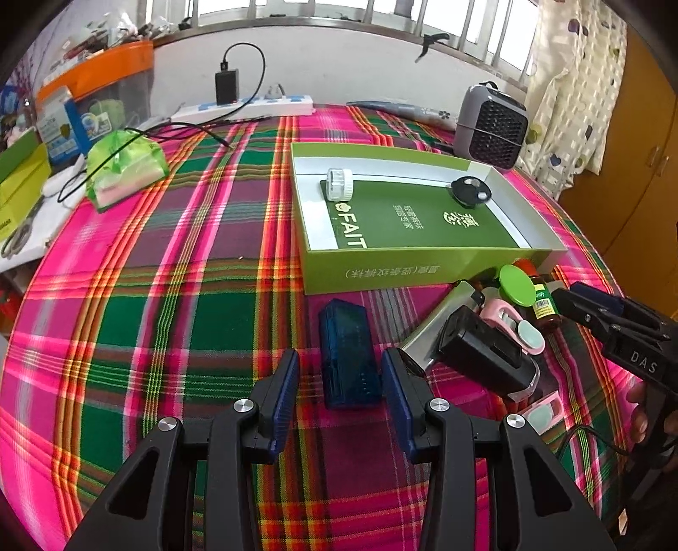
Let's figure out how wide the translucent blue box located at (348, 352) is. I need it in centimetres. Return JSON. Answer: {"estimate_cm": 2.6}
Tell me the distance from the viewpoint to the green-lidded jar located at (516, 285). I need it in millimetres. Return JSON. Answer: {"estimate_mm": 140}
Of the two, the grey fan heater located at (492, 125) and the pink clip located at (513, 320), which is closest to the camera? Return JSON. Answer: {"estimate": "pink clip"}
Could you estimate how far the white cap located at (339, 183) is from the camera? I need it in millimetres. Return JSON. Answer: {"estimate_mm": 192}
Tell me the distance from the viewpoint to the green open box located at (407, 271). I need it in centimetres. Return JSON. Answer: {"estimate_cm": 14.8}
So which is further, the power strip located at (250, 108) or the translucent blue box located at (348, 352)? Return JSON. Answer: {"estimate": "power strip"}
